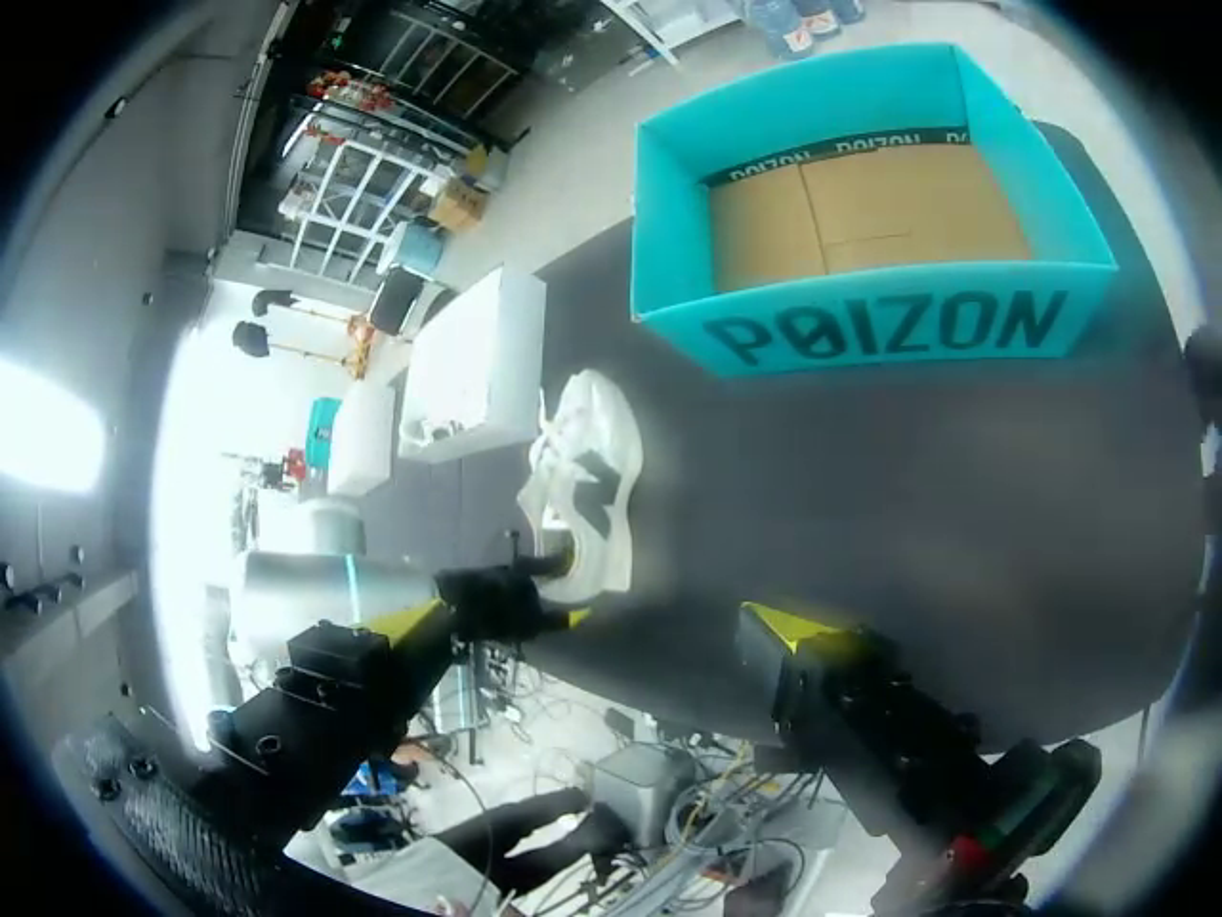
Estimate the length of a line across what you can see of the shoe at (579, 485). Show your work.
True size ≈ 27.7 cm
Edges: (568, 601), (590, 371)
Apparent size = √((590 − 568)² + (601 − 371)²) = 231 px
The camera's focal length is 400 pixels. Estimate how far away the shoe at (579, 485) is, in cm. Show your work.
Distance = focal length × true size / apparent size = 400 × 27.7 / 231 = 48.0 cm
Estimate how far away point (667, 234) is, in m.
0.363
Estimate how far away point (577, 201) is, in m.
1.936
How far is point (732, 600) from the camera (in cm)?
38.6
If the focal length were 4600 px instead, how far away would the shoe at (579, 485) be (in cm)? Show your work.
Distance = focal length × true size / apparent size = 4600 × 27.7 / 231 = 551.6 cm
